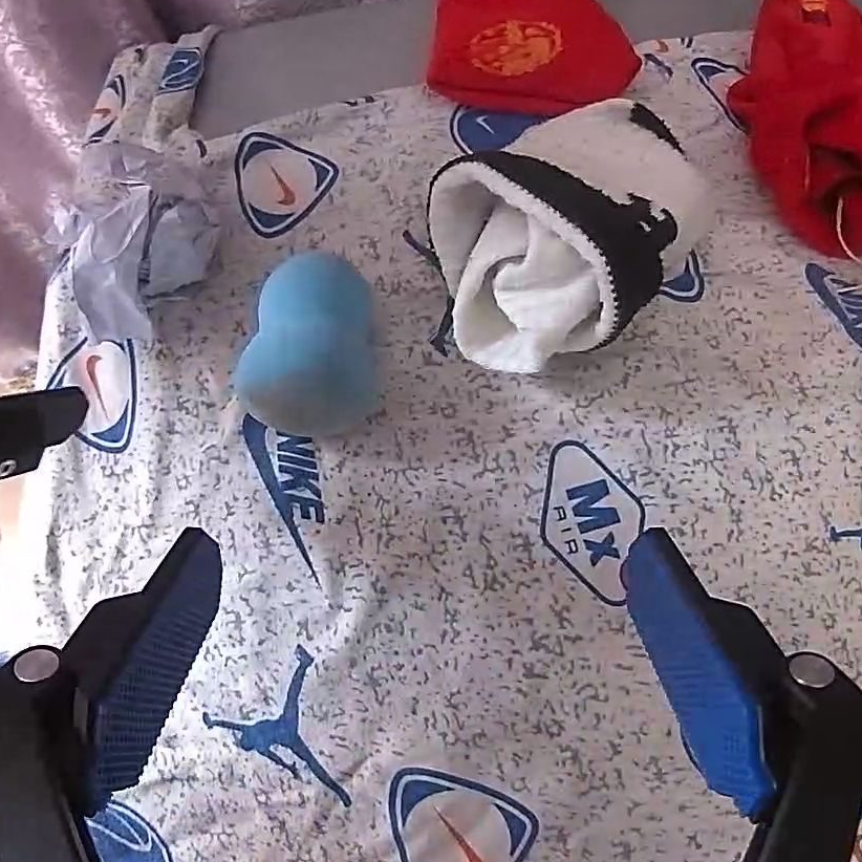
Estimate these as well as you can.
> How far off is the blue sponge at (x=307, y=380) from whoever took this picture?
Looks like 6.5 inches.
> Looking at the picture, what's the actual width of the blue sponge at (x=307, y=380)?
Roughly 1.4 inches.
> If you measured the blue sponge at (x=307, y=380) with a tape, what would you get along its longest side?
It measures roughly 2.1 inches.
